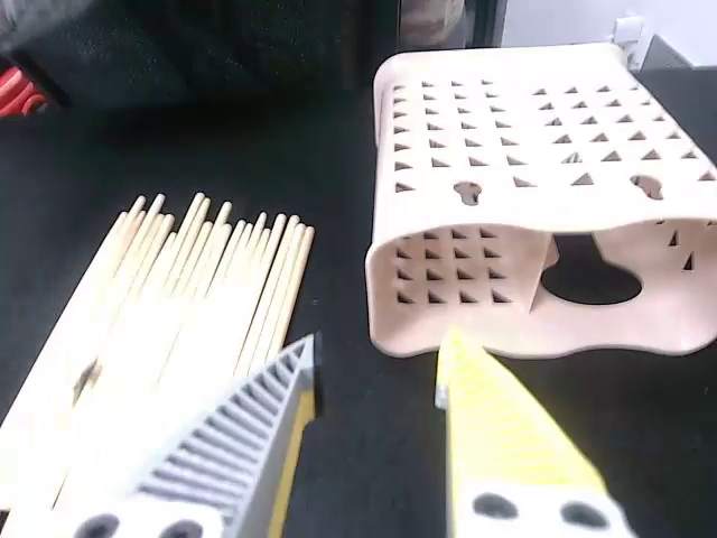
<question>I'd like to know the distance between pixel column 254, row 428 and pixel column 43, row 172. (in inches) Leave out the unit.</question>
<answer>13.9</answer>
<question>Checking: how far is pixel column 378, row 371 from my camera right now? (in inches) Leave out the unit.</question>
<answer>9.1</answer>
<question>At what distance from the camera does pixel column 359, row 426 appear? (in inches) Leave out the unit.</question>
<answer>8.4</answer>
<question>What's the distance between pixel column 332, row 484 and pixel column 36, row 268? (in inches) Leave out the unit.</question>
<answer>8.5</answer>
<question>What's the camera's distance to pixel column 254, row 428? (in inches) Leave out the unit.</question>
<answer>3.7</answer>
<question>Does pixel column 36, row 268 appear closer to the camera than pixel column 29, row 154 in this picture? Yes or no?</question>
<answer>yes</answer>
<question>Work out how far pixel column 378, row 371 is from pixel column 359, row 426. (in inches) Leave out the unit.</question>
<answer>1.1</answer>
<question>I'm trying to figure out if pixel column 332, row 484 or pixel column 43, row 172 is closer to the camera. Which?</question>
<answer>pixel column 332, row 484</answer>
